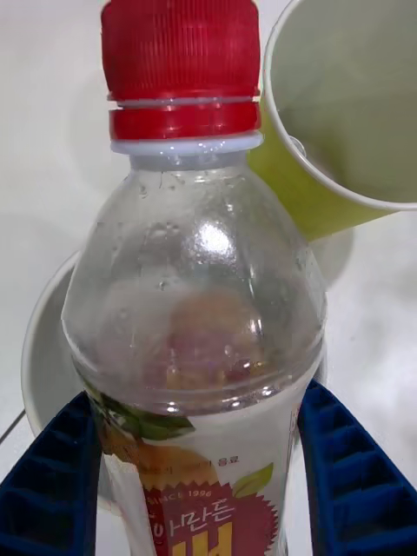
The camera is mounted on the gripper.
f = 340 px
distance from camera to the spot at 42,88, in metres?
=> Looks like 0.464 m.
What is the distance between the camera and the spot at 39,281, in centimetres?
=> The depth is 44.5 cm.
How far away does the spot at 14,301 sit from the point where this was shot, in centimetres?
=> About 44.1 cm from the camera.
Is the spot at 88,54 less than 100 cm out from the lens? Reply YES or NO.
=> YES.
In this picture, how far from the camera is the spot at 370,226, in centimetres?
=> That's 49.9 cm.
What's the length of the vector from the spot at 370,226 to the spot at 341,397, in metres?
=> ~0.249 m
